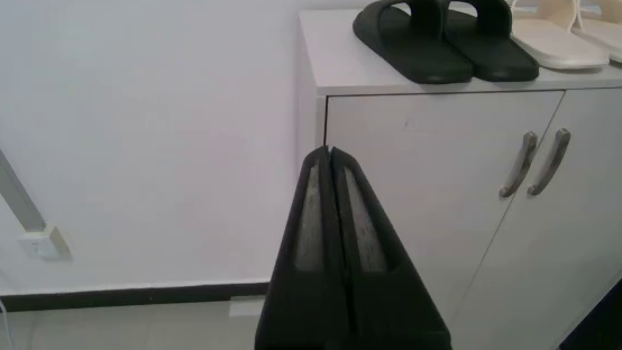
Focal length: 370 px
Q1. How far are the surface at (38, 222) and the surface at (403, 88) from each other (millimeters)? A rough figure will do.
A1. They're about 773 millimeters apart.

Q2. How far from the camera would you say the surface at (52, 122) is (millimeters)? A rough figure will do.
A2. It's roughly 605 millimeters from the lens.

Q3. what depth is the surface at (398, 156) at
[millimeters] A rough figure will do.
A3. 379 millimeters.

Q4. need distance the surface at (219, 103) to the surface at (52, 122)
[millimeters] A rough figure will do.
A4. Straight line: 289 millimeters.

